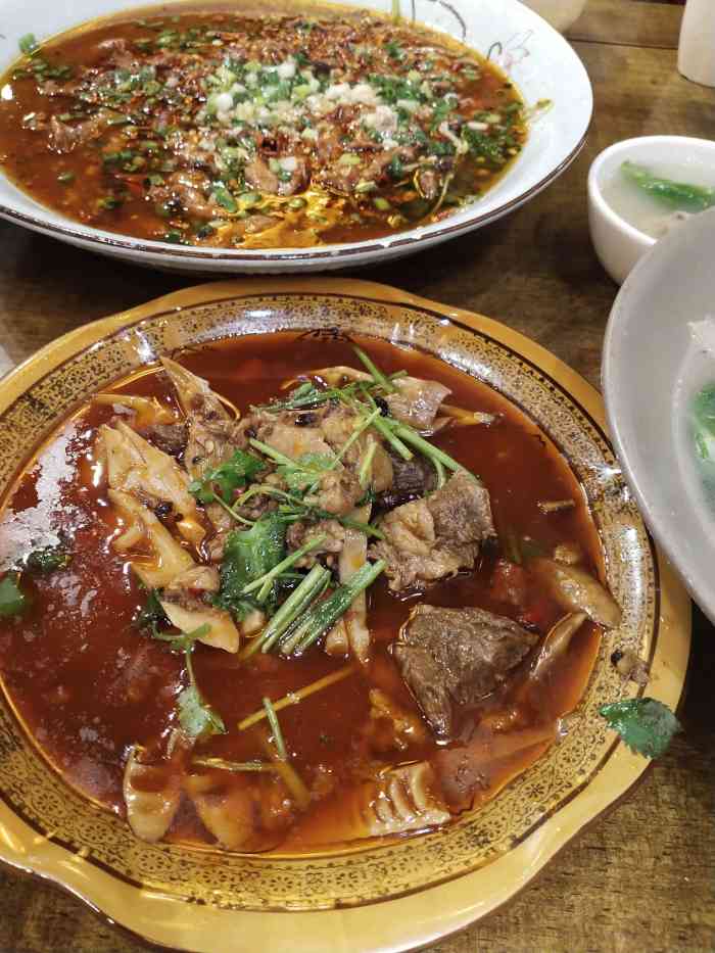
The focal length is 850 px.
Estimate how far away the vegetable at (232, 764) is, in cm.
27.1
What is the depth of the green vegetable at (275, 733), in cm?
27.9
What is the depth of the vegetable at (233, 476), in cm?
31.8
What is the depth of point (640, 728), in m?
0.269
